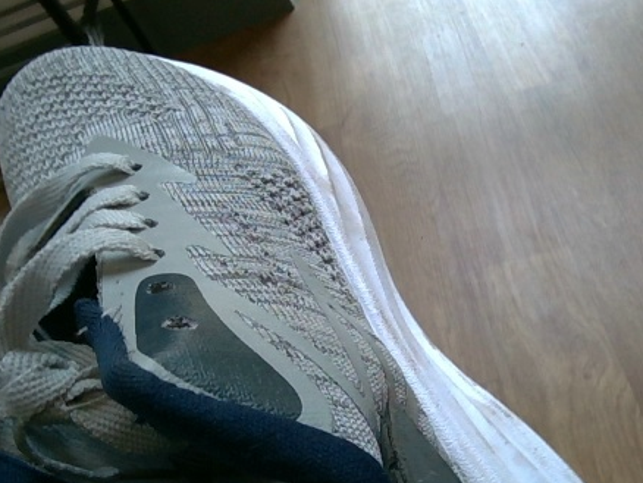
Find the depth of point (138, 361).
7.9 centimetres.

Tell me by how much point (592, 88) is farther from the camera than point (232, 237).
64.3 centimetres.

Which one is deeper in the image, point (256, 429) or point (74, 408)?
Point (74, 408).

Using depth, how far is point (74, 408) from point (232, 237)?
4.6 centimetres.

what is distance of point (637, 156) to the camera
68.7 centimetres.

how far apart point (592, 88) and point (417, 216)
28.9 centimetres.

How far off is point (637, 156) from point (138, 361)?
73.3 centimetres.

